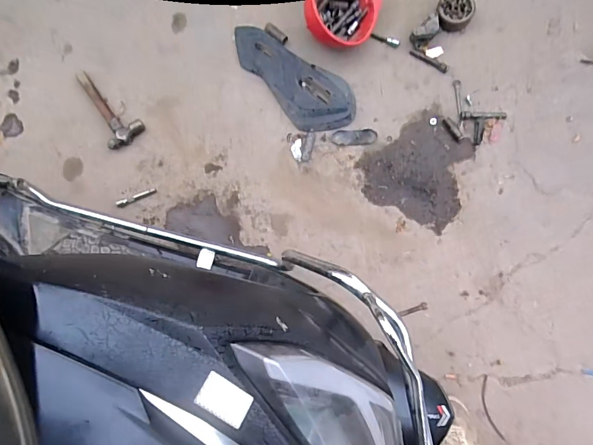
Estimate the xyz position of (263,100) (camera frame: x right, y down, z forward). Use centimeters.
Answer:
(-9.7, -36.3, 123.1)

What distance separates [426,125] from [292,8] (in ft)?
1.744

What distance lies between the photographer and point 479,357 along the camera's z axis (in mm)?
1092

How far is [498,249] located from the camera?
1119 mm

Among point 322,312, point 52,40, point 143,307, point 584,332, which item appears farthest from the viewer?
point 52,40

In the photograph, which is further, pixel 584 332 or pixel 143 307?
pixel 584 332

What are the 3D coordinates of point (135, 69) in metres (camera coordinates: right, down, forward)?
(-0.509, -0.484, 1.316)

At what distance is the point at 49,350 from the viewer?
12.74 inches

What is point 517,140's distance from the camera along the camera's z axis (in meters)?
1.145

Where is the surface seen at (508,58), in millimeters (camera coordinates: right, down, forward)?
(600, -464, 1169)

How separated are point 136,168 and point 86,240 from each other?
456 mm

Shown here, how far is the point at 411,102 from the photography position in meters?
1.194

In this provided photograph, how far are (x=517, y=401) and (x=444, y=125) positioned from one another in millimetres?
759

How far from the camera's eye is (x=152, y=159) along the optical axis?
4.124ft

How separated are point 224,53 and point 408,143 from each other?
24.64 inches

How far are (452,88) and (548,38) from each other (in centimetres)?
30.0

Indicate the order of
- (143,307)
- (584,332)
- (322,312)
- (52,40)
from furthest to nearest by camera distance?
1. (52,40)
2. (584,332)
3. (322,312)
4. (143,307)

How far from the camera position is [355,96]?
4.007 ft

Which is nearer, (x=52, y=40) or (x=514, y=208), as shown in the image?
(x=514, y=208)

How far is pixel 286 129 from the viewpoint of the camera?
1218 mm

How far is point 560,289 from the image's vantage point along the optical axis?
109.6 centimetres

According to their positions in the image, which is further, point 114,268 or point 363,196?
point 363,196

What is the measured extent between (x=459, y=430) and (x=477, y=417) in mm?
70
